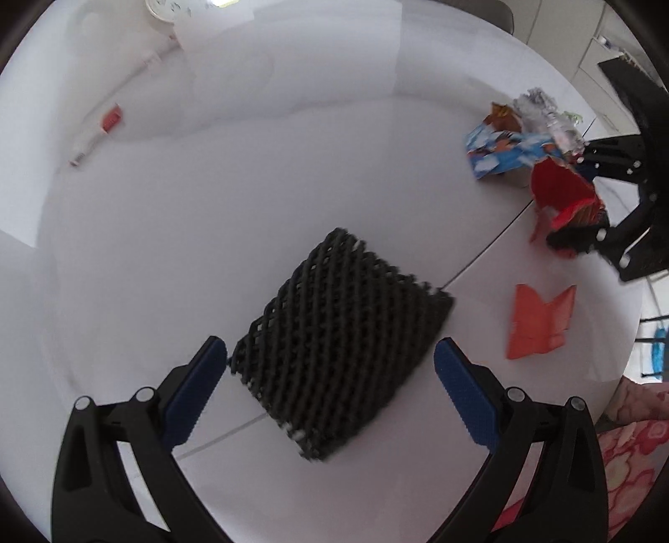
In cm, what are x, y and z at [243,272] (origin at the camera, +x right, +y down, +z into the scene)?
(-6.1, 0.0, 16.6)

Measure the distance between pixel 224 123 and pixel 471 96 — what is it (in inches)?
11.11

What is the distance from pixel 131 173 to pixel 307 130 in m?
0.195

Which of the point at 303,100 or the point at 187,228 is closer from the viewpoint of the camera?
the point at 187,228

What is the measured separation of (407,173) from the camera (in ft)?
0.607

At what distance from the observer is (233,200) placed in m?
0.184

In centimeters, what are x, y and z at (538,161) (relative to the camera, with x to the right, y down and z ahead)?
(16.7, -9.0, 14.3)

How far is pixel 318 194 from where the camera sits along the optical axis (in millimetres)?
183

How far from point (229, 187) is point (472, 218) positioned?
19.2 centimetres

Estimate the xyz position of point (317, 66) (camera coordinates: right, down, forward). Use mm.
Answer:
(-18, -247, 235)

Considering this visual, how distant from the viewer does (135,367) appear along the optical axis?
0.478ft

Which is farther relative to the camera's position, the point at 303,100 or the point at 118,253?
the point at 303,100

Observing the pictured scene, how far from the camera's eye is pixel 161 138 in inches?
8.18

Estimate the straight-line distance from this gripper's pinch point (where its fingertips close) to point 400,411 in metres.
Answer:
0.068

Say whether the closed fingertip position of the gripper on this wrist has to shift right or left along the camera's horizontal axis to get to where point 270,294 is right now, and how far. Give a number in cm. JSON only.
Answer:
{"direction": "left", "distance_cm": 4.0}

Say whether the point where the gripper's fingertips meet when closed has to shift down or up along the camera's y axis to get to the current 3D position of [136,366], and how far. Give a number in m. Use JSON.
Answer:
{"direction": "down", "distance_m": 0.038}

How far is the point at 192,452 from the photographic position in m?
0.132

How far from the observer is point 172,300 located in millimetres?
162

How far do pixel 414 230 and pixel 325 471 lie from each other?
172 mm

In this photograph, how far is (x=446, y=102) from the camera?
0.706 ft

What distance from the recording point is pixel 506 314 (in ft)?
0.498

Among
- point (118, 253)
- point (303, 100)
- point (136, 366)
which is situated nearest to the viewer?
point (136, 366)

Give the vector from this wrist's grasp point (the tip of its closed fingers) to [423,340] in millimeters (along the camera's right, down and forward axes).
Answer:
(55, 6, 14)

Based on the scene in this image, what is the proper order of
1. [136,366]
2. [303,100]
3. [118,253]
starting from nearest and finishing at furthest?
[136,366], [118,253], [303,100]

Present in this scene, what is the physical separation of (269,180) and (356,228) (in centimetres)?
7.9

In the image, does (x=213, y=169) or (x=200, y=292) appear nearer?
(x=200, y=292)

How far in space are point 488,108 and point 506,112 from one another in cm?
4.8
